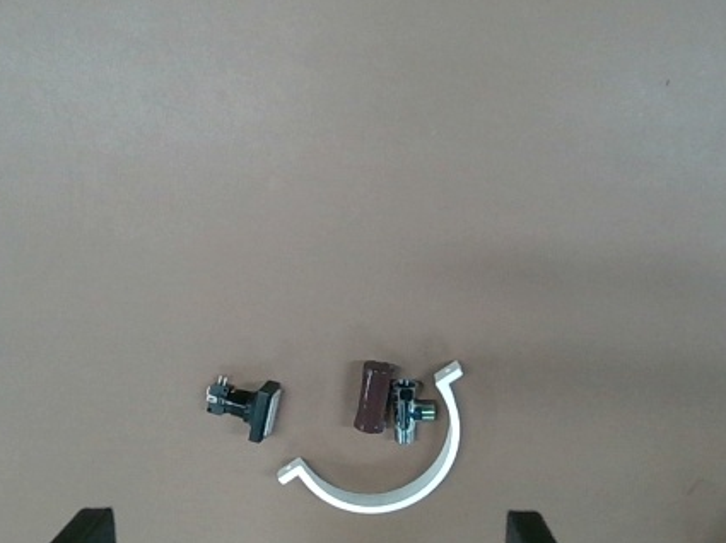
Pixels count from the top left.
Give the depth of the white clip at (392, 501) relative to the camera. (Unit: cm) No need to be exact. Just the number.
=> 62
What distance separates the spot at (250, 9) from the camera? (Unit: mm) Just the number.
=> 560
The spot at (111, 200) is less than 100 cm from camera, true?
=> Yes
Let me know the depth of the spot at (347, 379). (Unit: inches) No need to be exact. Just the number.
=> 24
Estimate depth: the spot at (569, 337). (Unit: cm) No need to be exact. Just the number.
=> 61
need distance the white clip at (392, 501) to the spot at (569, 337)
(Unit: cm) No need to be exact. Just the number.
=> 23
